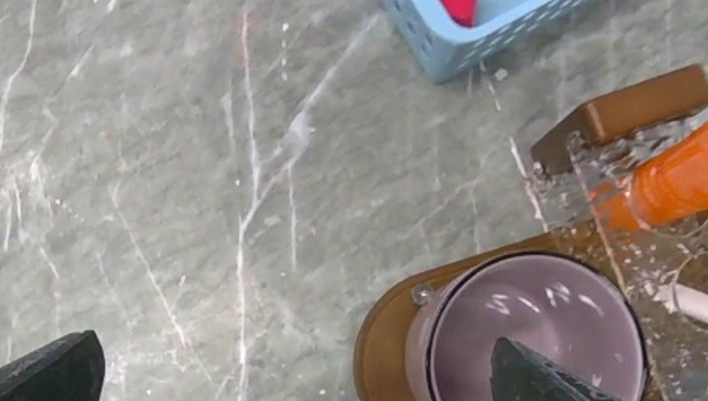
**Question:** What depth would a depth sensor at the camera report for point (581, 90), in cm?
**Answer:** Point (581, 90) sits about 40.9 centimetres away.

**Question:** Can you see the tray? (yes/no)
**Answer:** Yes.

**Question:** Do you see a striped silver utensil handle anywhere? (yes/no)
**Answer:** No.

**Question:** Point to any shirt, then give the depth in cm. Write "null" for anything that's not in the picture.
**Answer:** null

